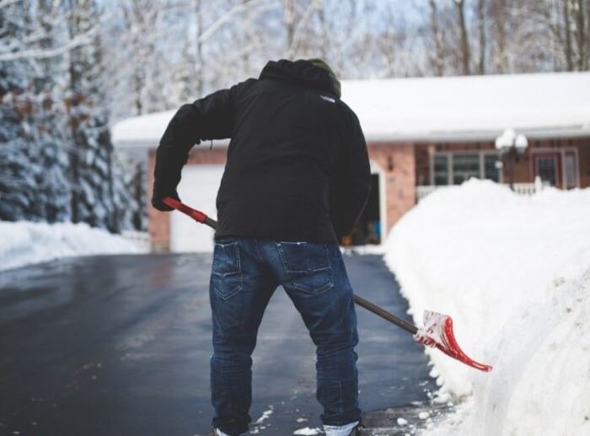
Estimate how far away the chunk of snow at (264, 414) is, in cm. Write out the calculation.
Edges: (273, 406), (258, 423)
Real size ≈ 12.5 cm
Apparent size = √((273 - 258)² + (423 - 406)²) = 23 px
Focal length ≈ 660 px
Distance = focal length × real size / apparent size = 660 × 12.5 / 23 = 358.7 cm
